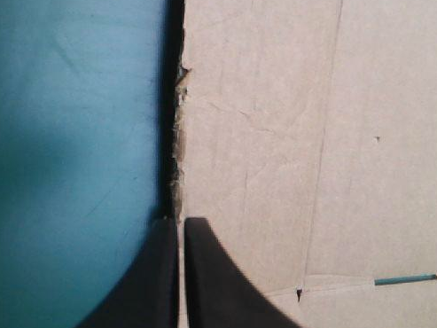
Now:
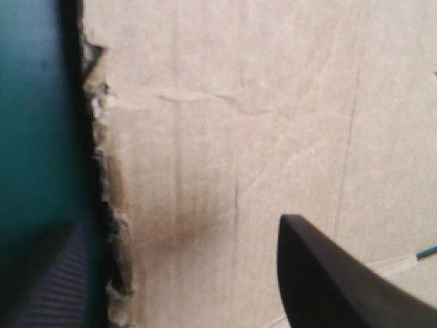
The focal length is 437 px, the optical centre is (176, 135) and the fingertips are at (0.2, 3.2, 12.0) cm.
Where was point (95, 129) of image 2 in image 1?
[176, 112]
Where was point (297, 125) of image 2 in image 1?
[285, 145]
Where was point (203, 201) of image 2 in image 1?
[226, 175]
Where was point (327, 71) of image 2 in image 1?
[304, 117]
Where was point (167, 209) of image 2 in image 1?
[206, 172]
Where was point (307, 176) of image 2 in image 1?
[291, 183]
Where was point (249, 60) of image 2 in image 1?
[259, 97]
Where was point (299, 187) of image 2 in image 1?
[285, 189]
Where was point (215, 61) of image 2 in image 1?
[241, 92]
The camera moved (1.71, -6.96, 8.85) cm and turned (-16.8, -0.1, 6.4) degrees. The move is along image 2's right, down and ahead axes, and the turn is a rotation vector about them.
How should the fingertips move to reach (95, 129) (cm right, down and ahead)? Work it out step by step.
In image 1: (176, 112)
Lens distortion: small
With the camera's turn undone = (176, 112) rotated by (16.8, 0.1, -6.4) degrees = (167, -22)
Parallax in y = -22 - 129 = -151 px
Pixels from centre = -22 - 135 = -157 px
Depth = (focal length * move down - pixels from centre * move ahead) / parallax = (437 * (-6.96) - (-157) * 8.85) / (-151) = (-3041.52 - (-1389.45)) / (-151) = -1652.07 / (-151) = 10.9 cm
Right of the camera = (x - centre x) * depth / focal length = (95 - 176) * 10.9 / 437 = -2.0 cm
Down from the camera = (y - centre y) * depth / focal length = (129 - 135) * 10.9 / 437 = -0.1 cm
From the fingertips = (right, down, depth) - fingertips = (-2.0, -0.1, 10.9) - (0.2, 3.2, 12.0) = (-2.2, -3.3, -1.1) cm
Would closing now pinch that exact spot? no
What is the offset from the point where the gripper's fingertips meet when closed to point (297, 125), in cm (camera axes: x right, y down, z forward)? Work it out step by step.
In image 1: (285, 145)
Lens distortion: small
With the camera's turn undone = (285, 145) rotated by (16.8, 0.1, -6.4) degrees = (283, 1)
Parallax in y = 1 - 125 = -124 px
Pixels from centre = 1 - 135 = -134 px
Depth = (focal length * move down - pixels from centre * move ahead) / parallax = (437 * (-6.96) - (-134) * 8.85) / (-124) = (-3041.52 - (-1185.9)) / (-124) = -1855.62 / (-124) = 15.0 cm
Right of the camera = (x - centre x) * depth / focal length = (297 - 176) * 15.0 / 437 = 4.2 cm
Down from the camera = (y - centre y) * depth / focal length = (125 - 135) * 15.0 / 437 = -0.3 cm
From the fingertips = (right, down, depth) - fingertips = (4.2, -0.3, 15.0) - (0.2, 3.2, 12.0) = (4.0, -3.5, 3.0) cm
Would closing now pinch that exact spot? no
